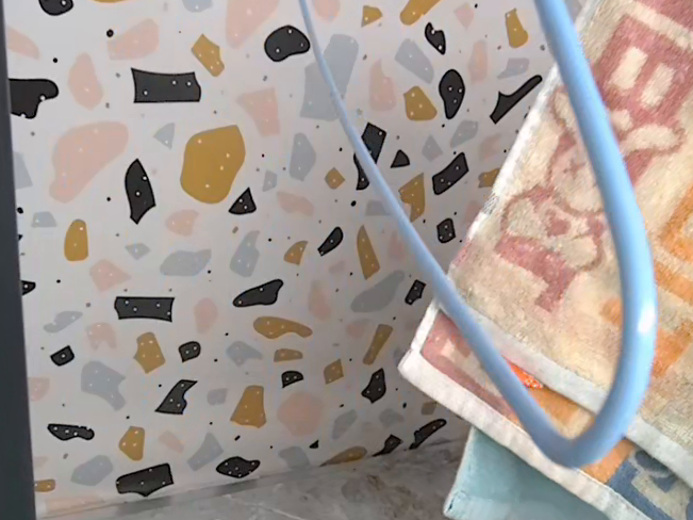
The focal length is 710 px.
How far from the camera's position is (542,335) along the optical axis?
1.166 ft

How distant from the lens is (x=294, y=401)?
755 mm

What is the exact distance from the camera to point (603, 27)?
344 millimetres

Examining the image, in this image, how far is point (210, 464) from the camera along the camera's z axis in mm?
738

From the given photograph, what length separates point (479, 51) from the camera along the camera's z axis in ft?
2.23

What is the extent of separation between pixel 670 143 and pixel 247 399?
0.50m

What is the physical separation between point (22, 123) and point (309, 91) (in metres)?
0.22

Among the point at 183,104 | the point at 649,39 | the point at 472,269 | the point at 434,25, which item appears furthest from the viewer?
the point at 434,25

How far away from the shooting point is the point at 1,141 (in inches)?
9.28

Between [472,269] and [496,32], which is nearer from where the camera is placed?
[472,269]

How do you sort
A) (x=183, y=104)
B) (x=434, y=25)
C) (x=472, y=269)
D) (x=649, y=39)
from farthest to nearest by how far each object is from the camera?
1. (x=434, y=25)
2. (x=183, y=104)
3. (x=472, y=269)
4. (x=649, y=39)

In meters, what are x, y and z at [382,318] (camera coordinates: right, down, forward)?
(0.040, 0.062, 0.764)

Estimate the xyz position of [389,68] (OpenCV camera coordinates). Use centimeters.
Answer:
(3.8, -15.2, 64.3)

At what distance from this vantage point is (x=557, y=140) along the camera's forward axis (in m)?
0.35

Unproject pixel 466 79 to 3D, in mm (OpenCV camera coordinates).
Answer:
(114, -153, 684)

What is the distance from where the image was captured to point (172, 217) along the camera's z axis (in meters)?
0.60

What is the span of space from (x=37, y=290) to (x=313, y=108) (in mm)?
263

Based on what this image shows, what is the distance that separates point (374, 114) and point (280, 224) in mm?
124

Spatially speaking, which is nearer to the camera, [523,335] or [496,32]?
[523,335]

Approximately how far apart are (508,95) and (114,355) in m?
0.43

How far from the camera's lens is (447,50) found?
2.169ft

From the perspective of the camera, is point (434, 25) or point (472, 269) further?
point (434, 25)

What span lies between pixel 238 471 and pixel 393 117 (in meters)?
0.38
